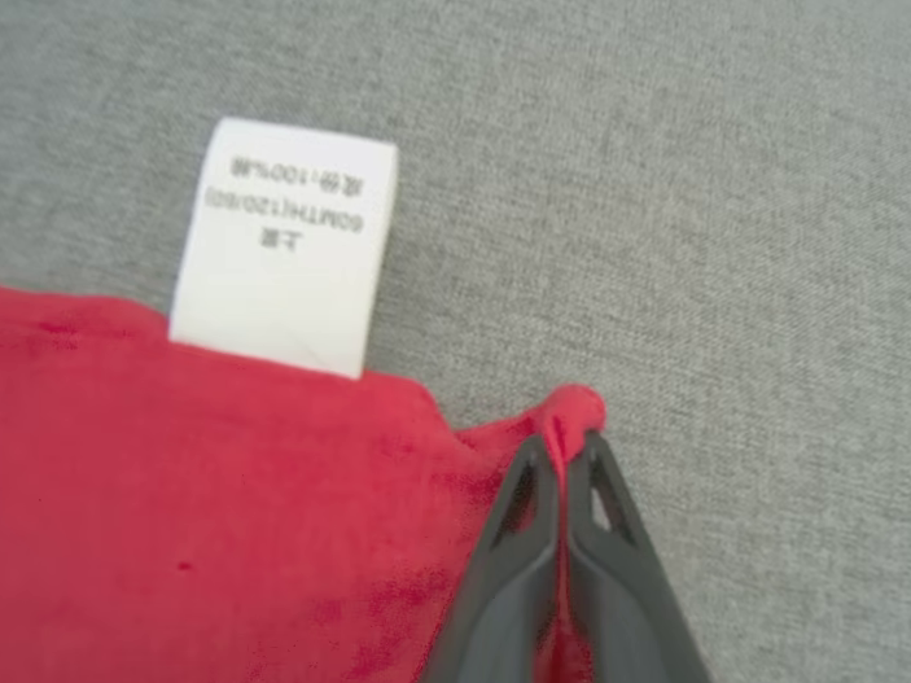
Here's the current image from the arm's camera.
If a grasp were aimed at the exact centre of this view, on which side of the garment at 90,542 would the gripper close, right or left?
right
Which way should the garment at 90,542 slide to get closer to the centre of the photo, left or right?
right
